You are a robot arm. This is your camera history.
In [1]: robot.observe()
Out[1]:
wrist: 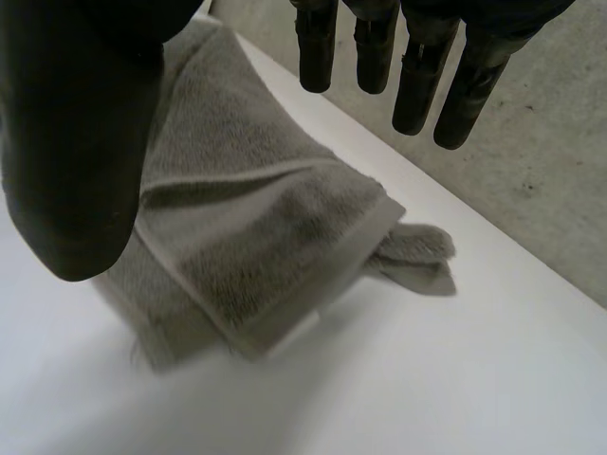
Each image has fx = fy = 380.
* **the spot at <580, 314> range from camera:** 0.46 m
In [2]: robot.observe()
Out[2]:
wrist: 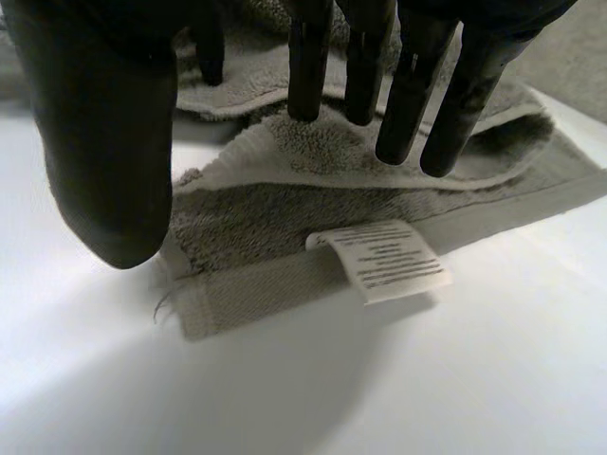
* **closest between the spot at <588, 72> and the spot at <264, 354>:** the spot at <264, 354>
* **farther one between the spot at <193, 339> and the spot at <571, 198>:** the spot at <571, 198>
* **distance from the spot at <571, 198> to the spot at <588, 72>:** 0.47 m
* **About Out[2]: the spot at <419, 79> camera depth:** 0.13 m
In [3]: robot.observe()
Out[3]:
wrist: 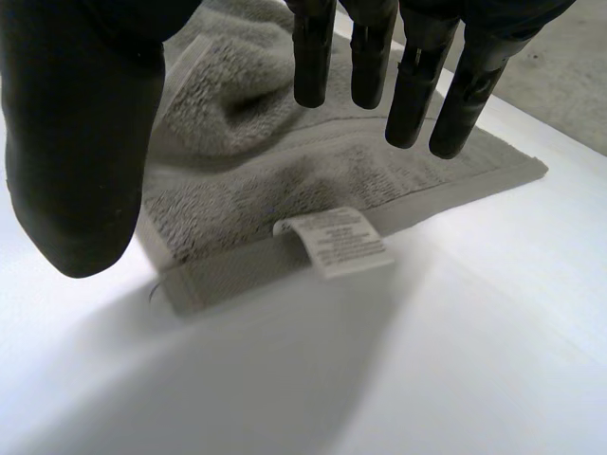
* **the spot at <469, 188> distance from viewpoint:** 0.29 m
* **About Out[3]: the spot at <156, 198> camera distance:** 0.17 m
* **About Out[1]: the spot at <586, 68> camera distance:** 0.49 m
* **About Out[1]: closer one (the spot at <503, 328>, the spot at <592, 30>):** the spot at <503, 328>
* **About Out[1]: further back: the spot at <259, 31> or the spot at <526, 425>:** the spot at <259, 31>
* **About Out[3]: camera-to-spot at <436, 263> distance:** 0.21 m
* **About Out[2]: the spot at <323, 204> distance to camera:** 0.17 m
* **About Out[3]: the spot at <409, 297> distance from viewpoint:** 0.19 m
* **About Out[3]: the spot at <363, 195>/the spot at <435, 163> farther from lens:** the spot at <435, 163>
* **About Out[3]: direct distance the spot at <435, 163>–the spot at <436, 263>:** 0.11 m
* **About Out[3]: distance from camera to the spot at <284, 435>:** 0.12 m
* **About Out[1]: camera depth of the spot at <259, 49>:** 0.81 m
